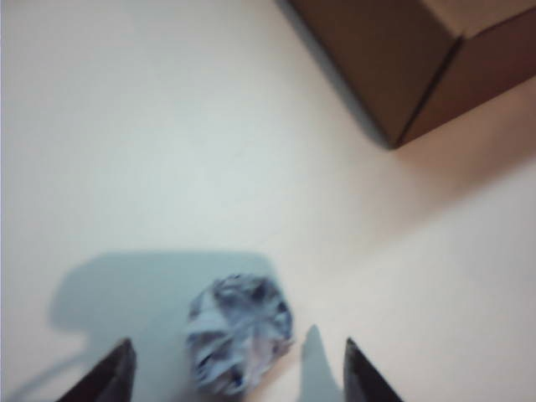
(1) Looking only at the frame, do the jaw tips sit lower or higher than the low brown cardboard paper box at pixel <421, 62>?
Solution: lower
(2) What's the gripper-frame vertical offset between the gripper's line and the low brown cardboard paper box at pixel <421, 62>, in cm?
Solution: 6.0 centimetres up
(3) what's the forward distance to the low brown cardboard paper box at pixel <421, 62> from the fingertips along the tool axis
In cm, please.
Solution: 5.6 centimetres
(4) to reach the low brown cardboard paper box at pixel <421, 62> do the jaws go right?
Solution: yes
